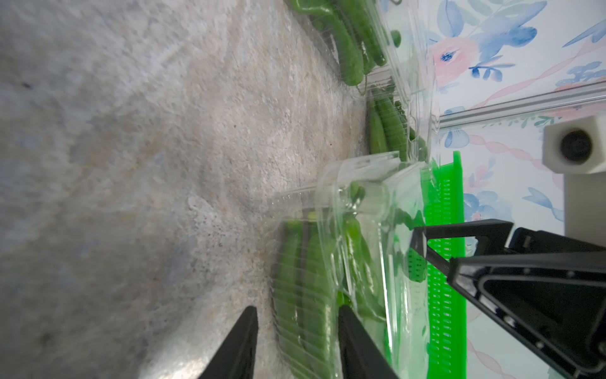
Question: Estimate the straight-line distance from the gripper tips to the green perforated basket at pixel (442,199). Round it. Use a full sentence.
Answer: The distance separating the green perforated basket at pixel (442,199) from the fingertips is 32 cm.

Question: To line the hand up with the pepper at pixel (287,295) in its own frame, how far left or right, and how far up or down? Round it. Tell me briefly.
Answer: Shift 1 cm to the left and 2 cm down.

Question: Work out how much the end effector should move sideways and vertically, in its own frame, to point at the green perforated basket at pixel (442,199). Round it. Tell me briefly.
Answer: It's 22 cm to the right and 7 cm down.

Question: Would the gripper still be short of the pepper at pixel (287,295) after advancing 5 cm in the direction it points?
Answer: No.

